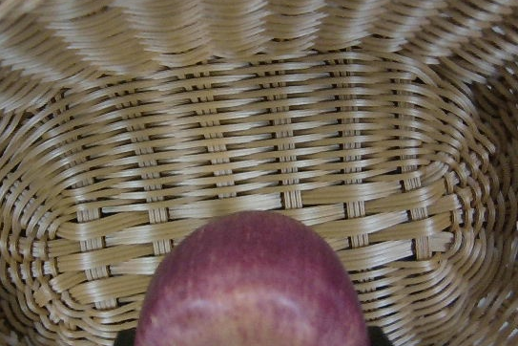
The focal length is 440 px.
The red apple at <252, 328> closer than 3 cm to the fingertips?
no

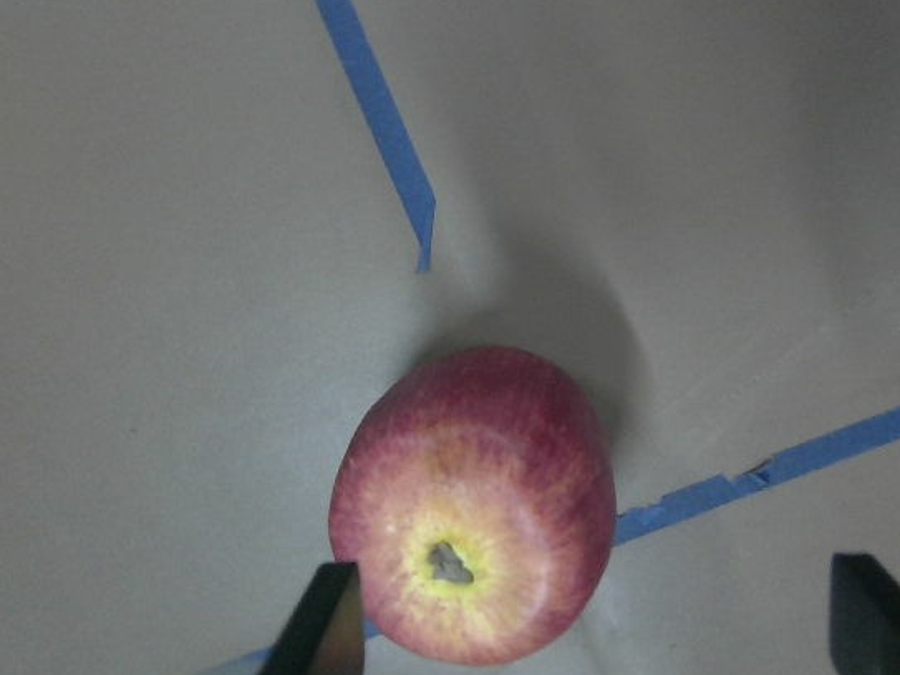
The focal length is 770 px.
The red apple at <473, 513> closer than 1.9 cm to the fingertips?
no

